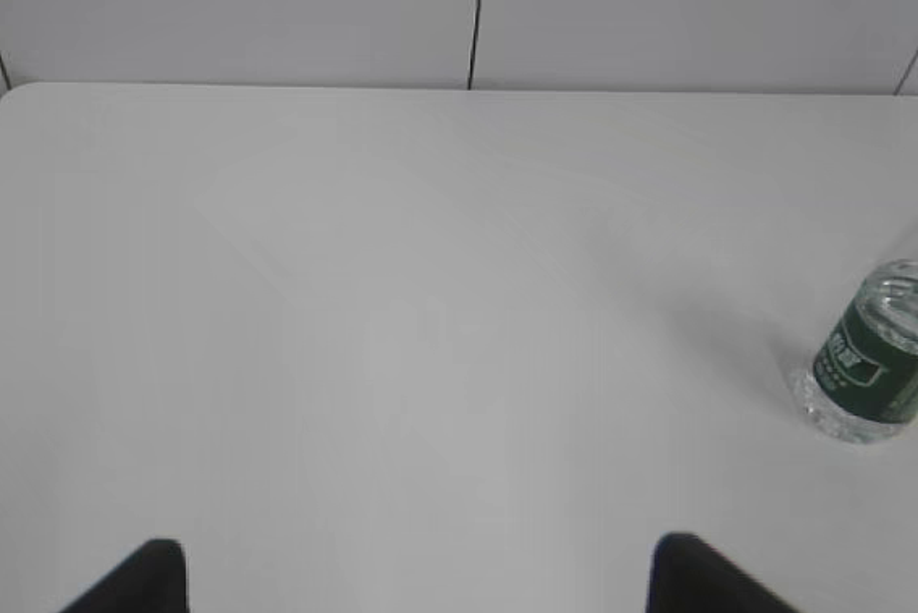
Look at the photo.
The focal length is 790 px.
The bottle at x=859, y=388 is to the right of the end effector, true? Yes
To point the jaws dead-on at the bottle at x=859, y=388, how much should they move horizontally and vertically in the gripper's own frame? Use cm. Right by 22.8cm / down by 8.2cm
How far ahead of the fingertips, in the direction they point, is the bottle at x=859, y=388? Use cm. About 28.0cm
